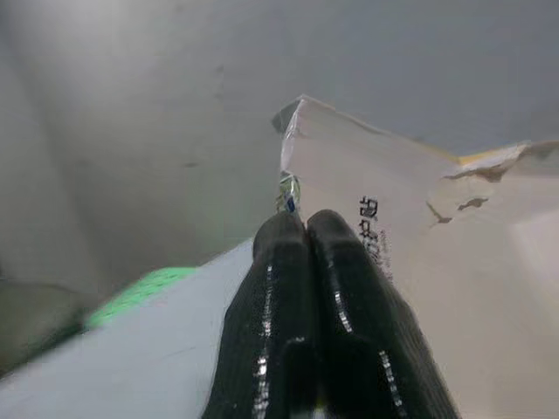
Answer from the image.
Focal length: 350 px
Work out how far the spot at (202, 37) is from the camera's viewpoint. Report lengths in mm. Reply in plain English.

The spot at (202, 37) appears at a camera distance of 849 millimetres.

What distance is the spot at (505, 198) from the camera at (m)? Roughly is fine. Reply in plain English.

In this image, the depth of the spot at (505, 198) is roughly 0.15 metres.

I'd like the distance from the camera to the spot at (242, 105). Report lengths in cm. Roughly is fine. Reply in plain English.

The distance between the lens and the spot at (242, 105) is 84 centimetres.

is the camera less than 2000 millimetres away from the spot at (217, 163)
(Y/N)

Y

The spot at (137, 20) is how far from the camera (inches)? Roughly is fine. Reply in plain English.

The spot at (137, 20) sits 38 inches from the camera.

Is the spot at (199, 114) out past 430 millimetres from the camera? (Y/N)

Y

